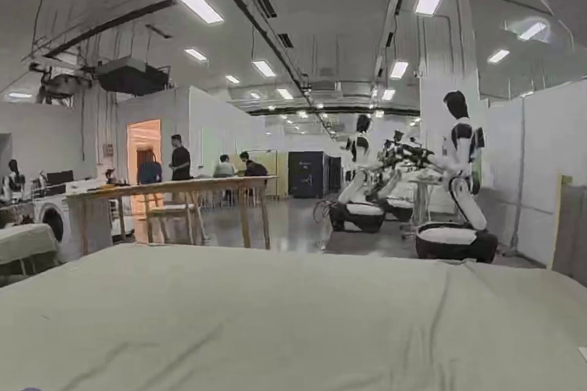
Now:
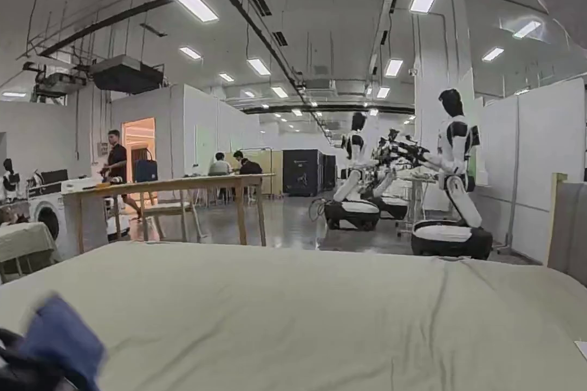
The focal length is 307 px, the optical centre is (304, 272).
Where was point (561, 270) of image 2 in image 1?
[566, 274]
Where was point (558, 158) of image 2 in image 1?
[563, 161]
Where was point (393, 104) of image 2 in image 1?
[399, 106]
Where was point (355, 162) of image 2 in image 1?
[360, 164]
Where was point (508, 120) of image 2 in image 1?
[513, 122]
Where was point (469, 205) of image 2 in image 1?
[474, 207]
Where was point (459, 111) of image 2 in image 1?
[464, 113]
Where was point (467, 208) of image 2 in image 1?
[471, 210]
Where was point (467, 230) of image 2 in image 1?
[472, 232]
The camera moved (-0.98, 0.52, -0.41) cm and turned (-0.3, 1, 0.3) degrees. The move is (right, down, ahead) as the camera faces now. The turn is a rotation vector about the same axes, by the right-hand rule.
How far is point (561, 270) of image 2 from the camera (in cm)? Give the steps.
In image 1: (566, 274)
Lens distortion: too large to triangulate
Estimated depth ≈ 87.9 cm
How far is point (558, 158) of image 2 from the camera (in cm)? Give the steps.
In image 1: (563, 161)
Lens distortion: too large to triangulate
Estimated depth ≈ 202.1 cm
